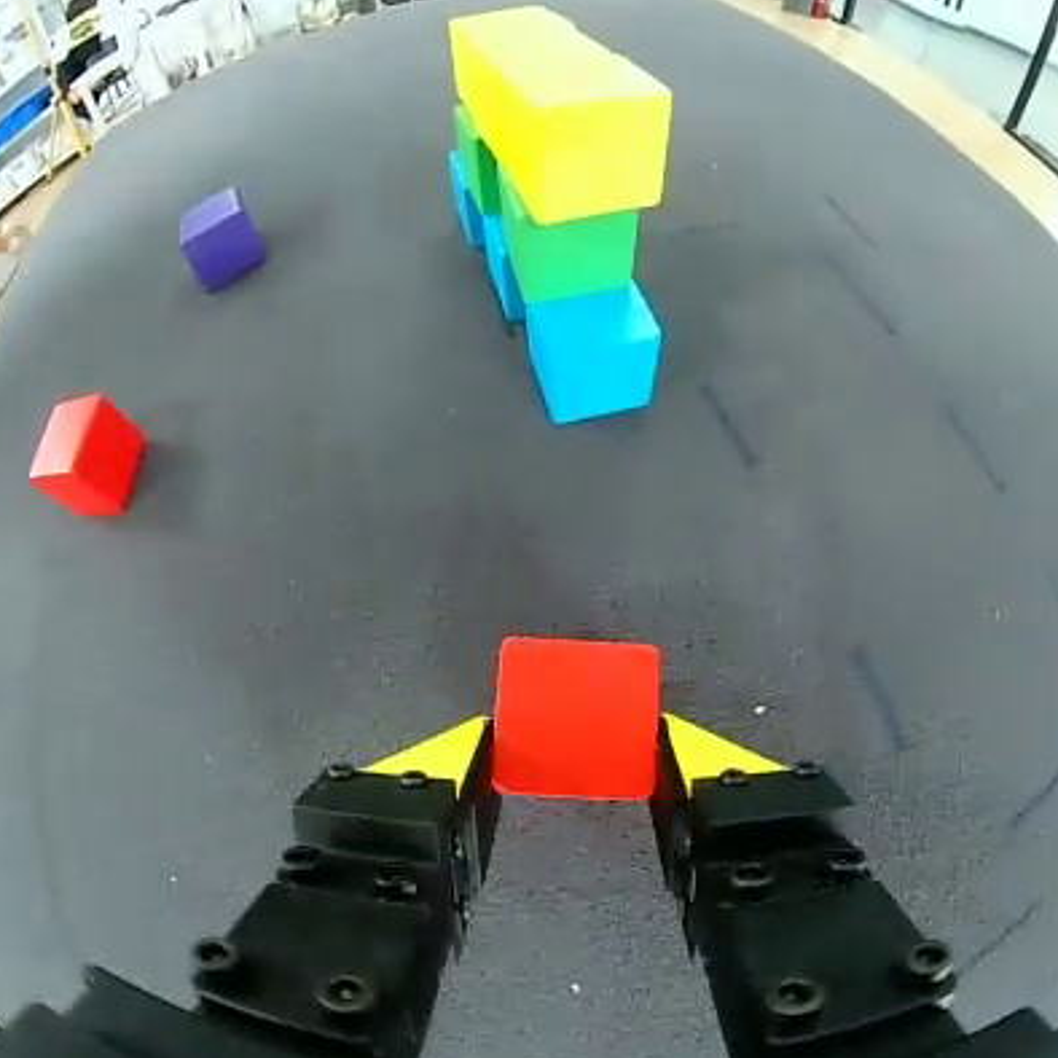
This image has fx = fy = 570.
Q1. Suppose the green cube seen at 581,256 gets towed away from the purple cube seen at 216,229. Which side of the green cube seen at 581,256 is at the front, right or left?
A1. Right.

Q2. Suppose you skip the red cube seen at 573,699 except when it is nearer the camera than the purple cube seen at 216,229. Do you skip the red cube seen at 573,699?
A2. No.

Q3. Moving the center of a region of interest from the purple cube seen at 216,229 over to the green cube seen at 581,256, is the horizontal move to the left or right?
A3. Right.

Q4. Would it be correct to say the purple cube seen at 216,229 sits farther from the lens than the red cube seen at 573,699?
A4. Yes.

